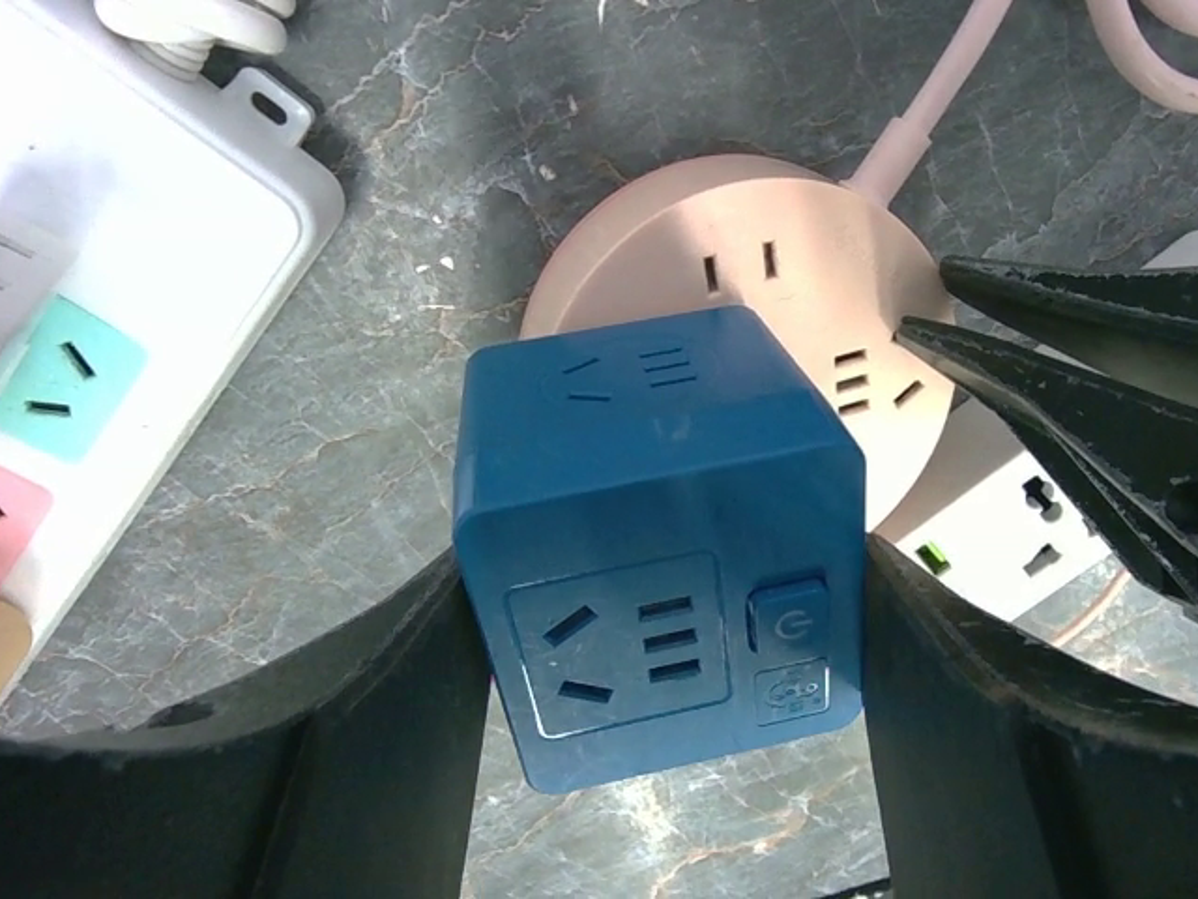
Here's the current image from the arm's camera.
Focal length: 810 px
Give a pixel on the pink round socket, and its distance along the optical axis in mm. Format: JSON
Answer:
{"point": [762, 263], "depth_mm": 167}
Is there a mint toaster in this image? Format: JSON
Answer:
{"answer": false}
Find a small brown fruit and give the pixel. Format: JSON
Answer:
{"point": null}
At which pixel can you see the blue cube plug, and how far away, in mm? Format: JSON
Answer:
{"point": [659, 562], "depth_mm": 116}
